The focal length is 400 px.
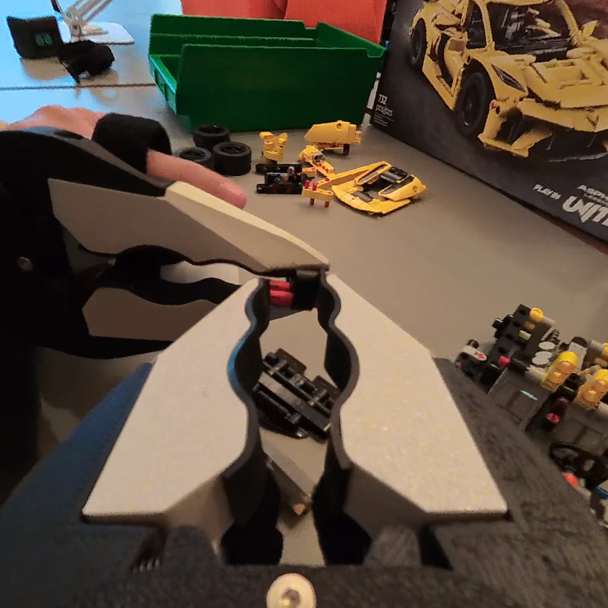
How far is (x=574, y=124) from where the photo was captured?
41.9 centimetres

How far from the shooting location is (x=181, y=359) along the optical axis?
9.4 centimetres

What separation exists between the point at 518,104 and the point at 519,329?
0.316m

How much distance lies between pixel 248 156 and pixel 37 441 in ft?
1.170

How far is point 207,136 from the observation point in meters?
0.470

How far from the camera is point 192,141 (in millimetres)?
531

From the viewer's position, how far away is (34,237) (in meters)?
0.150

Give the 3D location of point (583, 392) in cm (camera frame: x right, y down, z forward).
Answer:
(13.4, 4.3, 19.4)

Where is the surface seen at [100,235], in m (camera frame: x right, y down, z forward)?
(-0.075, -0.024, 0.147)

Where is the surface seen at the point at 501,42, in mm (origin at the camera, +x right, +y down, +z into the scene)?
(213, -281, 456)

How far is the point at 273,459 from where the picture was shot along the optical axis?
0.202 m

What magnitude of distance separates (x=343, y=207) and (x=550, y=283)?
0.683 ft

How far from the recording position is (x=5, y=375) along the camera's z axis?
0.215 metres

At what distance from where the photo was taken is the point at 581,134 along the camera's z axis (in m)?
0.416

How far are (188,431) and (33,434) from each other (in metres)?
0.174

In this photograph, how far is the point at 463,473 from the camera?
0.224ft
